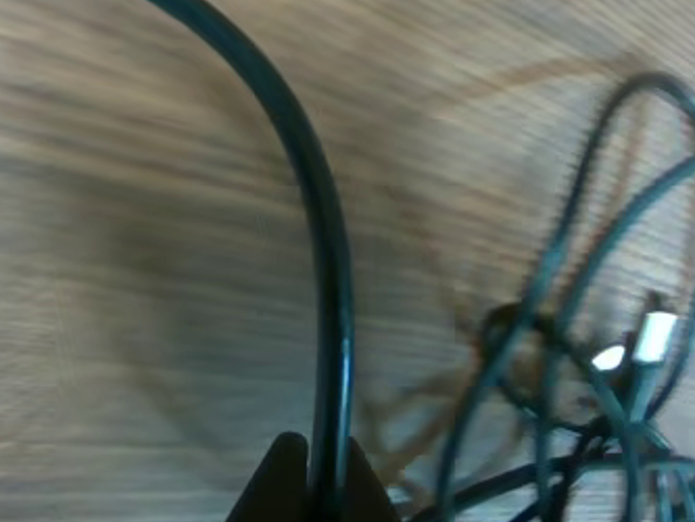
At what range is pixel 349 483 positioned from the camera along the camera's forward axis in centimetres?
7.7

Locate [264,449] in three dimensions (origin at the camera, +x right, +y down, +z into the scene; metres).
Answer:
(-0.017, 0.037, 0.135)

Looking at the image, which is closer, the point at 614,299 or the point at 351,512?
the point at 351,512

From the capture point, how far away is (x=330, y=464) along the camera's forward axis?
80 millimetres

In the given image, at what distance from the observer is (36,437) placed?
0.11m

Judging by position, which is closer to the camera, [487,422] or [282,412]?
[282,412]

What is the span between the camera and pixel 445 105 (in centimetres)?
13.7

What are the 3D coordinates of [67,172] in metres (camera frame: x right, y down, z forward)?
(-0.043, -0.014, 0.101)

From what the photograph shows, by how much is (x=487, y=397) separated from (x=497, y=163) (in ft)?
0.19

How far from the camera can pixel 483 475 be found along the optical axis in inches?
6.84

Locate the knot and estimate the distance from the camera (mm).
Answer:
(604,416), 189 mm

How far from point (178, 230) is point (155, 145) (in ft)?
0.05

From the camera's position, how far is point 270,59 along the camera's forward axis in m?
0.11

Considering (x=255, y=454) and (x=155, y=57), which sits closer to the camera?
(x=155, y=57)

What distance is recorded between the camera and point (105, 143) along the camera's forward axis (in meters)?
0.10

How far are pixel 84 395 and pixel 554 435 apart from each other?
0.405 ft

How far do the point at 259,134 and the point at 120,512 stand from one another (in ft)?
0.24

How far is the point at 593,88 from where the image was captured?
0.521 feet
